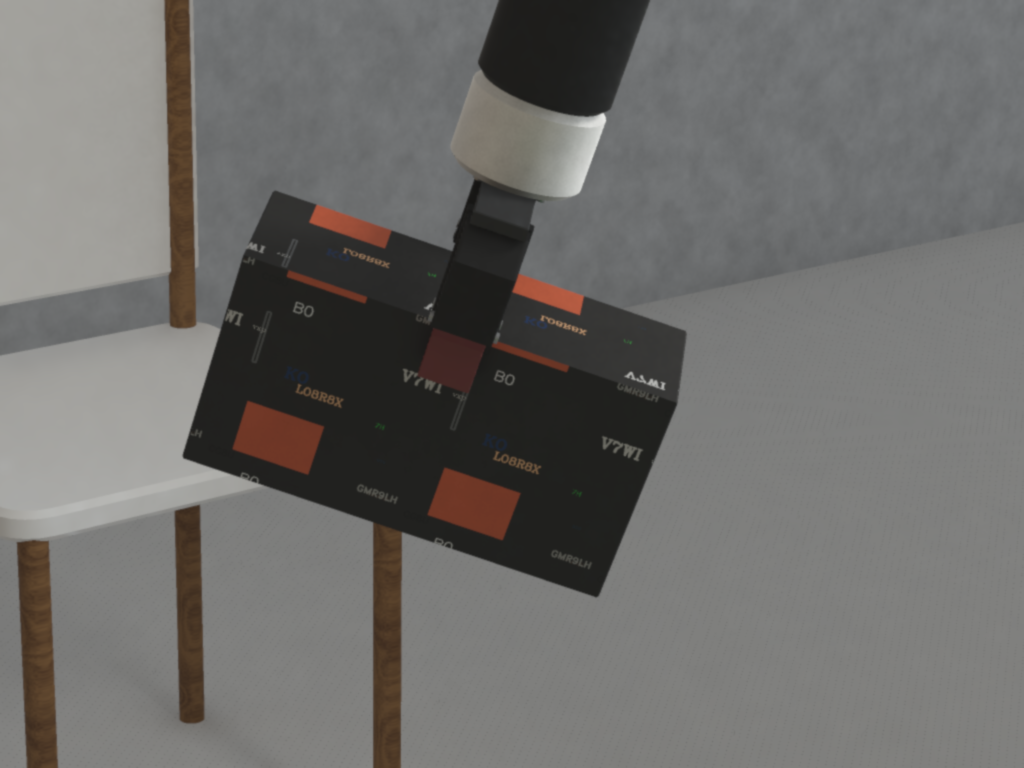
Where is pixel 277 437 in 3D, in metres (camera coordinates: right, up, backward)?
(-0.098, -0.022, -1.140)

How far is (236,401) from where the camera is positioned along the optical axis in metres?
1.134

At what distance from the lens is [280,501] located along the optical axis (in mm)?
3686

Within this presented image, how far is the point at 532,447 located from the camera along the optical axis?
112.7 centimetres

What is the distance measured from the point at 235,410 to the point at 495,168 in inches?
5.97

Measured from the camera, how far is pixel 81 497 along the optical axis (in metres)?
2.422

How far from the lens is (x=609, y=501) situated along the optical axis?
1.135 metres

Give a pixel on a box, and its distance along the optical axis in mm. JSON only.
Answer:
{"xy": [415, 441], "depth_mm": 1133}

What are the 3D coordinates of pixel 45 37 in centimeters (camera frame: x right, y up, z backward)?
(-46.2, 34.3, -271.3)

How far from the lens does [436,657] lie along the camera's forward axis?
3.217 m

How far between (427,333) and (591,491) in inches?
3.82

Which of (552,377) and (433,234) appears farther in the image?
(433,234)

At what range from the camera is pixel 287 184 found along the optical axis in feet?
13.352

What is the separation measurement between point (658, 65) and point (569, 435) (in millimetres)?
3380

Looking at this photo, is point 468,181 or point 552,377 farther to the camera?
point 468,181

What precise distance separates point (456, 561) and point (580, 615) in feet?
0.743

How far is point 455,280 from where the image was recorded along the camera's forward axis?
3.478 ft

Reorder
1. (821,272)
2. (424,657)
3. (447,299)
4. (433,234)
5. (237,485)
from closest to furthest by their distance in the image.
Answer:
(447,299)
(237,485)
(424,657)
(433,234)
(821,272)
